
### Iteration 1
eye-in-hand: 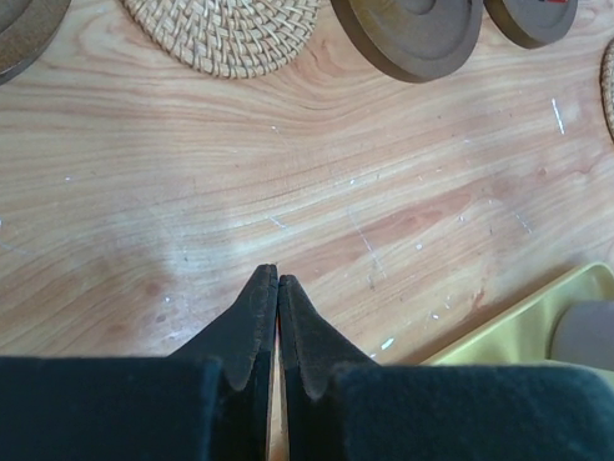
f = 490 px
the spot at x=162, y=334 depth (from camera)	18.1cm.
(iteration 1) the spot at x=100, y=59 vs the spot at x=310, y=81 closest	The spot at x=100, y=59.
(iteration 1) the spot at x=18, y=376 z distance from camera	3.2cm.

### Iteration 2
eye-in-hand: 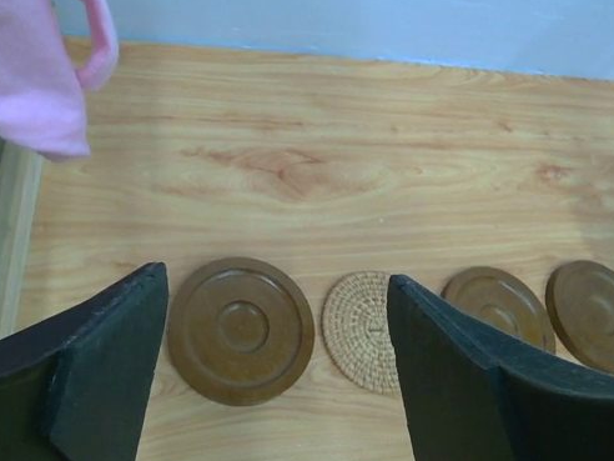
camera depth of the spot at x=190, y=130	43.2cm.
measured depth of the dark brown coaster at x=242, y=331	35.9cm.
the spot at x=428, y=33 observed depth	53.2cm.
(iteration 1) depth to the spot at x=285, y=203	21.4cm.
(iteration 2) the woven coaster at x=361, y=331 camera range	39.1cm.

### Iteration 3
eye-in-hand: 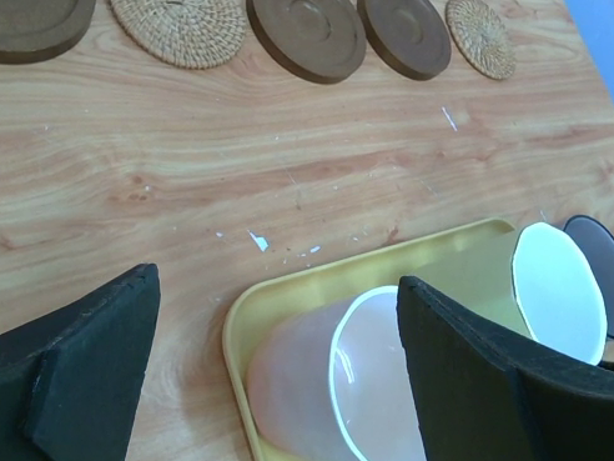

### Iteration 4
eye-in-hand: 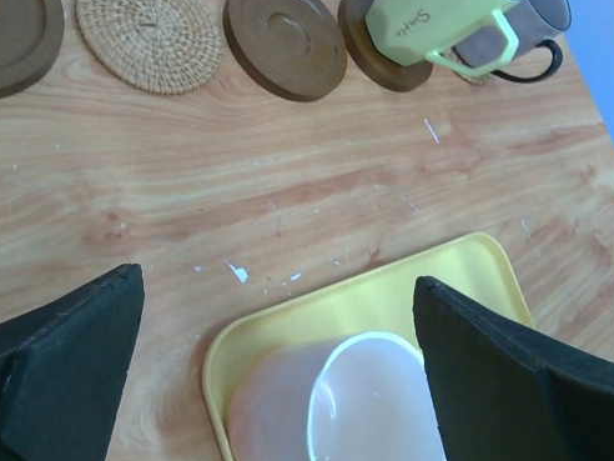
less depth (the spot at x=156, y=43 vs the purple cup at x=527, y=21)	The spot at x=156, y=43.
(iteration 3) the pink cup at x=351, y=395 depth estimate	29.6cm.
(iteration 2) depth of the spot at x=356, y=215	44.7cm.
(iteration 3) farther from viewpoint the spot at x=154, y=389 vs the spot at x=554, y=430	The spot at x=154, y=389.
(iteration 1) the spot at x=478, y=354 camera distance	28.7cm.
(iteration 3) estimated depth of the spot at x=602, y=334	28.4cm.
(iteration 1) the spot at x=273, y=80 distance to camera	21.2cm.
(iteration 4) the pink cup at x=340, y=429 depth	29.5cm.
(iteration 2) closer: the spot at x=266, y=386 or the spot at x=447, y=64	The spot at x=266, y=386.
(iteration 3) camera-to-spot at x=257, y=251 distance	30.9cm.
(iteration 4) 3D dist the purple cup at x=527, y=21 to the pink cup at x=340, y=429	39.4cm.
